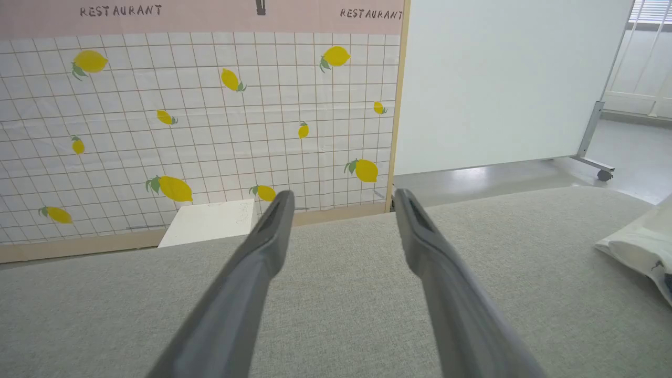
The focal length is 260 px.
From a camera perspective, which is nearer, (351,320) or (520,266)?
(351,320)

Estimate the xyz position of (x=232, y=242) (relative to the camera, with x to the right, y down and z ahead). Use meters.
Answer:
(-0.134, 0.080, 0.336)

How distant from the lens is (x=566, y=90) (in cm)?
115.8

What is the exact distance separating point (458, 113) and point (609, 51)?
32.22 inches

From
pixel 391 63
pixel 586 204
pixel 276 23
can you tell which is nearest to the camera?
pixel 586 204

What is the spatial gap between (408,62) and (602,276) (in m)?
0.862

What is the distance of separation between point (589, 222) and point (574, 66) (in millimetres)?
1189

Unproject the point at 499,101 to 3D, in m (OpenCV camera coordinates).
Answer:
(0.709, -0.345, 1.100)

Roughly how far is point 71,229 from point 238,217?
53.0 centimetres

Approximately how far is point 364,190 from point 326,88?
0.376 m

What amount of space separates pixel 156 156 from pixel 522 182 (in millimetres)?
1546

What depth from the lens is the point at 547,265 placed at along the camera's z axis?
0.273 m

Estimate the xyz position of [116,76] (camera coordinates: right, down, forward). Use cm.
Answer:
(-53.8, -25.8, 61.5)

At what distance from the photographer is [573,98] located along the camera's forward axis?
1187 mm

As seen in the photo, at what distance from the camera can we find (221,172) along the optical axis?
2.573ft

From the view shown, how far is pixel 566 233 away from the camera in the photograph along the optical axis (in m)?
0.327

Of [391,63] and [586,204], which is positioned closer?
[586,204]

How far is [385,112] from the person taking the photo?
81.5 cm

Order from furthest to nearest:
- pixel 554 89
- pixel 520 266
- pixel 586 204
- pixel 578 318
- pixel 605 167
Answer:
pixel 605 167
pixel 554 89
pixel 586 204
pixel 520 266
pixel 578 318

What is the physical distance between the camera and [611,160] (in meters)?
1.574

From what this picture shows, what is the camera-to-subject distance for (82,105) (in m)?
0.624

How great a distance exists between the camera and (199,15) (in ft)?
1.976

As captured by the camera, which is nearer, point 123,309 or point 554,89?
point 123,309
